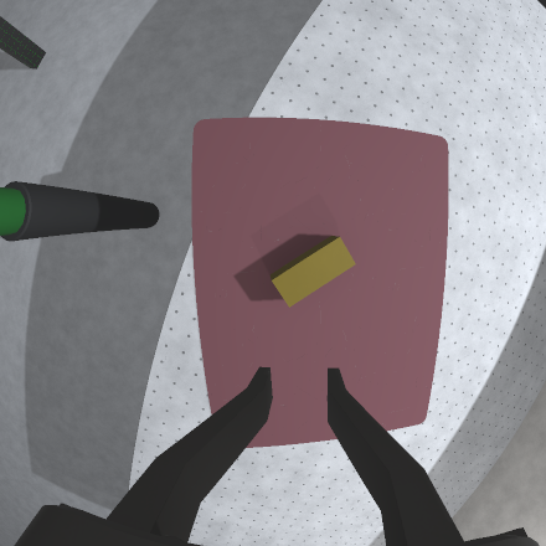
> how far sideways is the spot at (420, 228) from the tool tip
15.6cm to the right, more or less.
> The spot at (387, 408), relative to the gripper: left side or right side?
Should be right.
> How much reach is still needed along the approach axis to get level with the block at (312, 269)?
Roughly 25.6cm.
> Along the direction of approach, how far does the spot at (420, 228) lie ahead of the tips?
33.7cm from the fingertips.
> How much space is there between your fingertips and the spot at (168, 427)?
My estimate: 41.7cm.
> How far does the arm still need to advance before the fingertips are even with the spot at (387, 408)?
Roughly 31.4cm.
